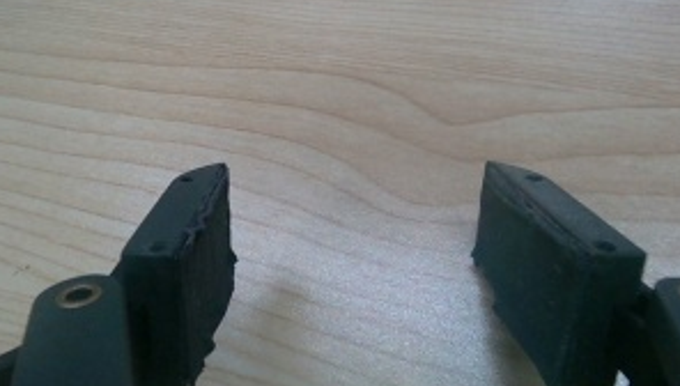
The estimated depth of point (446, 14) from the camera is 15.2 cm.
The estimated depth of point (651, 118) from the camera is 12.2 cm.
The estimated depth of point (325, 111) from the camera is 14.1 cm.
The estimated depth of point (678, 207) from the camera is 11.0 cm.
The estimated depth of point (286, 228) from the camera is 12.4 cm.
